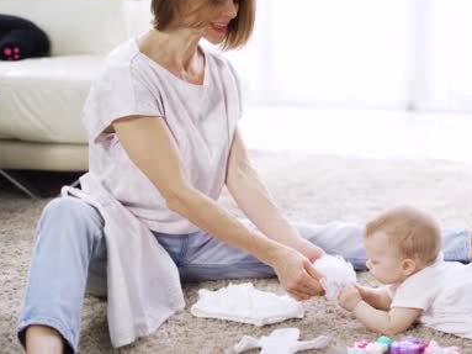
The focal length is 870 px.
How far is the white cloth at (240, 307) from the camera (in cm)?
168.9
